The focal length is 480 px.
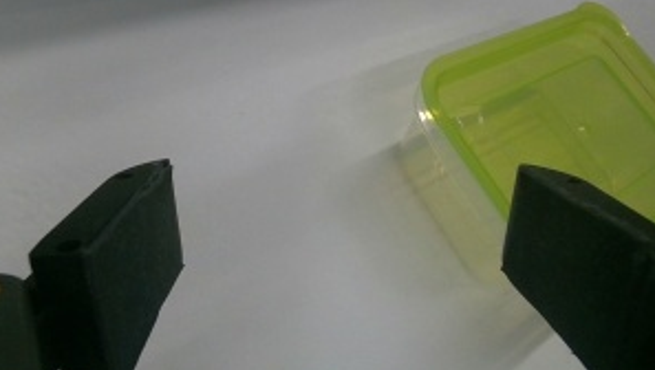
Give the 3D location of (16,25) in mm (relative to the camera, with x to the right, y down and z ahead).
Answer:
(-128, -66, 194)

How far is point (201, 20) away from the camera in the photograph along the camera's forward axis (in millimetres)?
229

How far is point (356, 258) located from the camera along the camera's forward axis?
0.204 m

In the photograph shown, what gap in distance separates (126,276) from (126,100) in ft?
0.447

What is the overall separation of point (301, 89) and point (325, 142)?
0.030 meters

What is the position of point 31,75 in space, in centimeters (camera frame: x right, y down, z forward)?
(-11.7, -4.3, 18.7)

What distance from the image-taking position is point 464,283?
21.8 cm

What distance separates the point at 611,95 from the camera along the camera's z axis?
249 mm

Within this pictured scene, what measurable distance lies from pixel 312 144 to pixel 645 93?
174mm

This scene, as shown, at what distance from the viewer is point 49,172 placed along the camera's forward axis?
6.82 inches

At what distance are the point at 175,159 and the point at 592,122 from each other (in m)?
0.199

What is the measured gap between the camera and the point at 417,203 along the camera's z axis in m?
0.228

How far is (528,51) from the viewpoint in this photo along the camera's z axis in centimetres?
23.1

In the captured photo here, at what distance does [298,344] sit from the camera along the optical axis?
0.585 ft

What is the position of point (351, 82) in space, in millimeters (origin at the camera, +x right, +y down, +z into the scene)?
(12, -52, 247)

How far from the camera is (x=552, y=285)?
95 millimetres

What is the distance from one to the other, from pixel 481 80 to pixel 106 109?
0.160m

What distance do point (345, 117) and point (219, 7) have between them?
82 mm

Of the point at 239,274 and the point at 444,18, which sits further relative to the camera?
the point at 444,18

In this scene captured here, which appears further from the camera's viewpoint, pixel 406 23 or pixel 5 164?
pixel 406 23

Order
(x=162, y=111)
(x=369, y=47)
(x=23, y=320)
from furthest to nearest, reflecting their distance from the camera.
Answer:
(x=369, y=47)
(x=162, y=111)
(x=23, y=320)

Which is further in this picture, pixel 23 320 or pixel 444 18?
pixel 444 18

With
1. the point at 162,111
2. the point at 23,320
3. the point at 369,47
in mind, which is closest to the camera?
the point at 23,320
